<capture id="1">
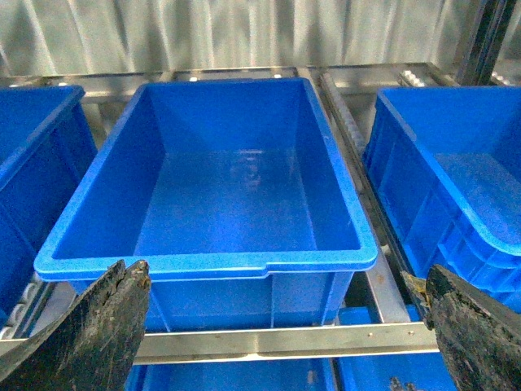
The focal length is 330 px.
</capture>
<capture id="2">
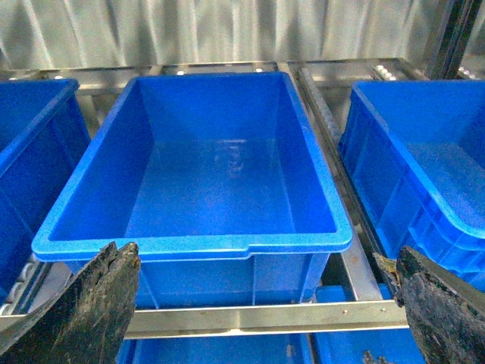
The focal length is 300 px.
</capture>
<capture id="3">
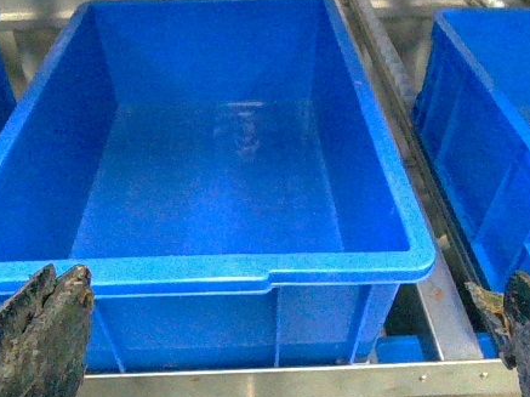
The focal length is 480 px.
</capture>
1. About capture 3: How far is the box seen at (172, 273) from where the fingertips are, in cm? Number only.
22.4
